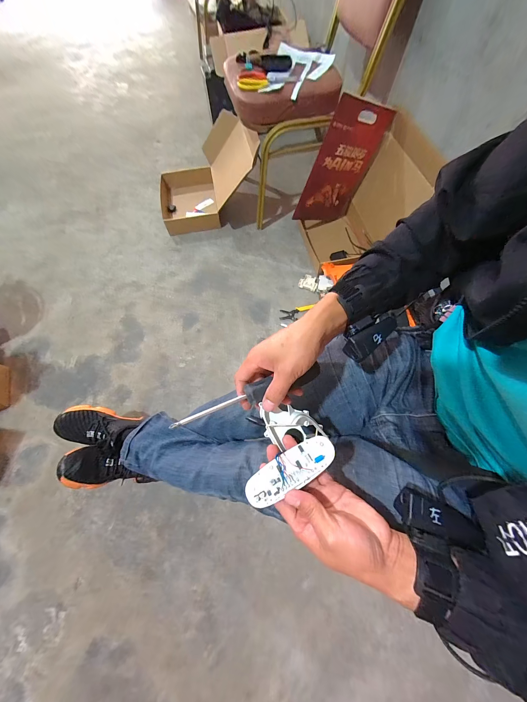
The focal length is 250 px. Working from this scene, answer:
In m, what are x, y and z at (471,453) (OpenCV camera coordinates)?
(0.231, 0.114, 0.274)

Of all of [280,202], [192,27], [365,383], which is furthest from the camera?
[192,27]

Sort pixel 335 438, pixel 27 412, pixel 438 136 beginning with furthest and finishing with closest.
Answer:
pixel 27 412 > pixel 438 136 > pixel 335 438

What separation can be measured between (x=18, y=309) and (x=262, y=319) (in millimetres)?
976

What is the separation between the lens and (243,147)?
1.01 m

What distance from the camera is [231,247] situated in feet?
3.59

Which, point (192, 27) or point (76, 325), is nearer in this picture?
point (76, 325)

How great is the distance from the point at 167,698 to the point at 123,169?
1.85 m

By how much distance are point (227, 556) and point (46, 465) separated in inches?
24.83

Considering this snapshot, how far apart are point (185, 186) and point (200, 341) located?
787mm

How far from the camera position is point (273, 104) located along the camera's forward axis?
2.314ft

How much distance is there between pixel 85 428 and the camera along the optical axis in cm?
64.2

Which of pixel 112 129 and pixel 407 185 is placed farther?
pixel 112 129

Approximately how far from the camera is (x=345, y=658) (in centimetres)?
60.0

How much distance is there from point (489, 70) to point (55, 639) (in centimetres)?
184.2

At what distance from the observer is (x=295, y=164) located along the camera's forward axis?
3.431ft

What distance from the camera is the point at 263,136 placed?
31.47 inches

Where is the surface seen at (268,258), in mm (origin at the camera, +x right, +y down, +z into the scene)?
(24, -403, 1076)

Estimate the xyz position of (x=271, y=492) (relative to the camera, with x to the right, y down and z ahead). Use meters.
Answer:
(0.009, 0.161, 0.280)

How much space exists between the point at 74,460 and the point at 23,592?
1.475 feet

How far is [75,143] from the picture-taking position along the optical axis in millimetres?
1186

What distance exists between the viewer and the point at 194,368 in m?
0.90

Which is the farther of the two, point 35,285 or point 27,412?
point 35,285
